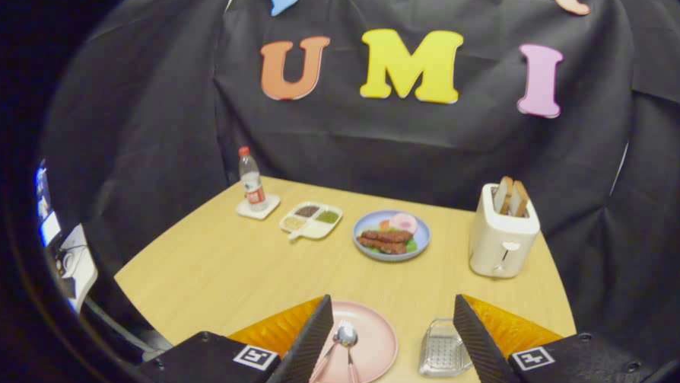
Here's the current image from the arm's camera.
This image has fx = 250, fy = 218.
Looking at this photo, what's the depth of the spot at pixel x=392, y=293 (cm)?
45.5 cm.
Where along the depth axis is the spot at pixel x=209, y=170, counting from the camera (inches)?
42.2 in.
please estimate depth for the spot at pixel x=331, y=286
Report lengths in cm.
48.7 cm.
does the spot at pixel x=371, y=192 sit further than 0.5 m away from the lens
Yes.
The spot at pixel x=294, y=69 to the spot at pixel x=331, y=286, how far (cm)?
86.0 cm.
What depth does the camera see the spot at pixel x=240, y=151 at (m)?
0.677 m.
